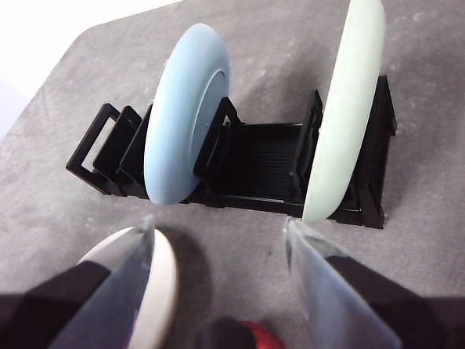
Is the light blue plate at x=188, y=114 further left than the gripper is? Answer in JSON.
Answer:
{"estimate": true}
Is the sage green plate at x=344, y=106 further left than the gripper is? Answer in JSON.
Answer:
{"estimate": false}
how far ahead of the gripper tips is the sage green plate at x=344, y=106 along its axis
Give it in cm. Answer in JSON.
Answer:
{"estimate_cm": 9.6}
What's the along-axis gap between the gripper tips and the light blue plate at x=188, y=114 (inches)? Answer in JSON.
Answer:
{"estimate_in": 7.5}
